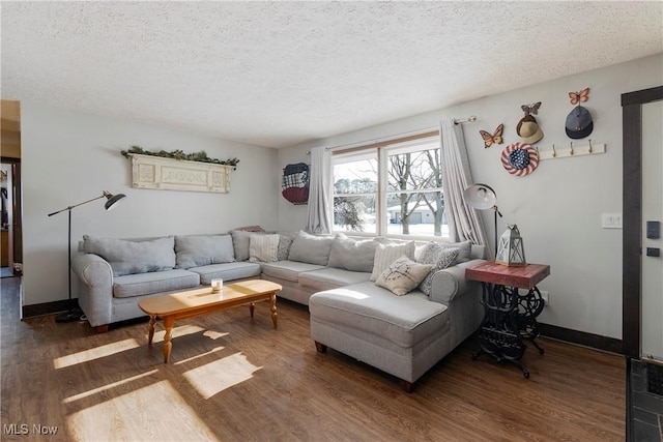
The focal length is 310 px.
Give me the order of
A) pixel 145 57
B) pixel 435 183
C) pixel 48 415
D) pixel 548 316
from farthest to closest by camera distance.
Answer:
pixel 435 183 → pixel 548 316 → pixel 145 57 → pixel 48 415

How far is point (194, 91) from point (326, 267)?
7.91ft

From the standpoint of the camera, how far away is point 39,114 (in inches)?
131

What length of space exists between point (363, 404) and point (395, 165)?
2.91m

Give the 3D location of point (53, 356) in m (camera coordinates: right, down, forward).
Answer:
(-2.17, 1.06, 2.39)

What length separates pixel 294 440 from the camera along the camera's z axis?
5.07 ft

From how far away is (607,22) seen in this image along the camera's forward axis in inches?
75.0

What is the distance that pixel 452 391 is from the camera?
1.96 metres

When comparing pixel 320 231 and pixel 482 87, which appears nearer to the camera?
pixel 482 87

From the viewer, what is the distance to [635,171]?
2.37m

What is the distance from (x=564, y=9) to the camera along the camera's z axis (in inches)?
70.3

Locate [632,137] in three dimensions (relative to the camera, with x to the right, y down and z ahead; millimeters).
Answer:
(2342, -653, 2385)

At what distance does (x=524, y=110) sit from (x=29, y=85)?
460cm

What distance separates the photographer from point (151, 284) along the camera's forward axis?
10.3 ft

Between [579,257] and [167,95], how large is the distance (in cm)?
411

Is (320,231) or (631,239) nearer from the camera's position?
(631,239)

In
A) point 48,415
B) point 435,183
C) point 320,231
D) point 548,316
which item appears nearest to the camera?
point 48,415

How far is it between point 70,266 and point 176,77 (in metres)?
2.46

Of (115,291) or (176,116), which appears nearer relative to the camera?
(115,291)

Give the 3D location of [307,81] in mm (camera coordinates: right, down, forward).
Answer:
(-218, -1252, 2744)

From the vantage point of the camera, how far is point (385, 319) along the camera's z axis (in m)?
2.01

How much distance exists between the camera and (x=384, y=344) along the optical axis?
2.03 m

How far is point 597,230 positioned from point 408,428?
2.26 m
